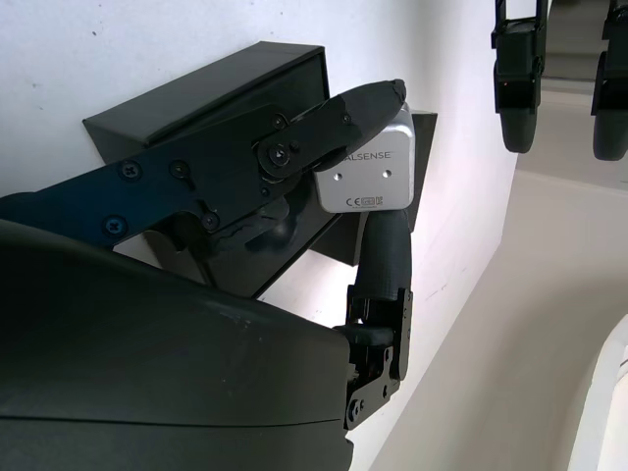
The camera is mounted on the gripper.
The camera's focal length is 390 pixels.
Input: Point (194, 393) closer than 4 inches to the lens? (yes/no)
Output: Yes.
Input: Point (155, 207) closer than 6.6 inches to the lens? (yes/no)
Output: Yes.
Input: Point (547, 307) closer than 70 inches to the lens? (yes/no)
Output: Yes.
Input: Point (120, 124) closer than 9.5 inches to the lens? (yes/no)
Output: Yes.
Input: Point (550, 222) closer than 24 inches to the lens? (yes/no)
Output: No.
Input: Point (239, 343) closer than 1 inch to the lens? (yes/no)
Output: No.
